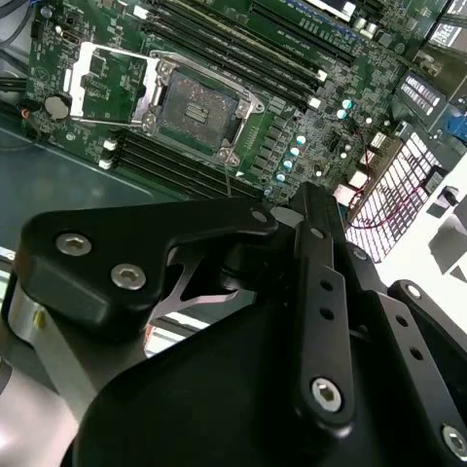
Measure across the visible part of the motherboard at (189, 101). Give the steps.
True size ≈ 31.6 cm
Opposite edges: (29, 101), (389, 101)
Apparent size = 389 − 29 = 360 px
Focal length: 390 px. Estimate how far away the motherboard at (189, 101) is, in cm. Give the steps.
Depth = focal length × true size / apparent size = 390 × 31.6 / 360 = 34.2 cm
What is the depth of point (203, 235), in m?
0.10
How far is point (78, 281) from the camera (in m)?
0.07
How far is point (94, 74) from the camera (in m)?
0.33
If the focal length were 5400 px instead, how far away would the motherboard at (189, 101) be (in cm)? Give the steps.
Depth = focal length × true size / apparent size = 5400 × 31.6 / 360 = 474.0 cm
